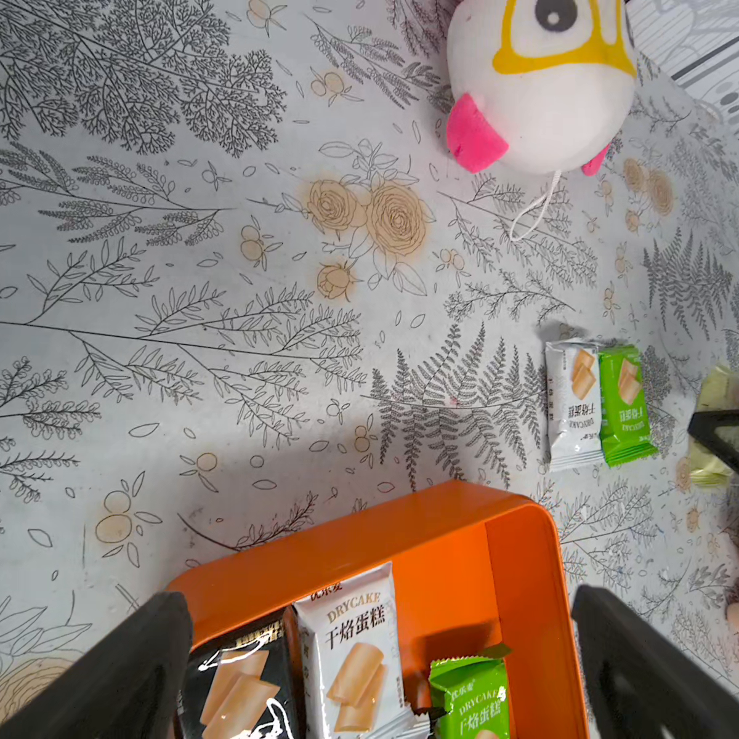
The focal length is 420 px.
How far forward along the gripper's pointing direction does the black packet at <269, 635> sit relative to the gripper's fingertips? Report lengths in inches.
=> 1.6 inches.
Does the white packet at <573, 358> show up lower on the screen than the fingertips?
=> No.
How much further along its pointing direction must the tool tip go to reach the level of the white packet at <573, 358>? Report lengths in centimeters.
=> 19.4 centimeters.
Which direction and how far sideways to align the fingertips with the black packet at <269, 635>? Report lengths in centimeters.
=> Left: 4.2 centimeters.
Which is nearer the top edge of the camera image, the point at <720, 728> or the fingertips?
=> The fingertips.
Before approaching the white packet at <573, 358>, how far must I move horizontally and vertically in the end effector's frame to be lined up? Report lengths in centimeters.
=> Right: 13.5 centimeters, down: 3.2 centimeters.
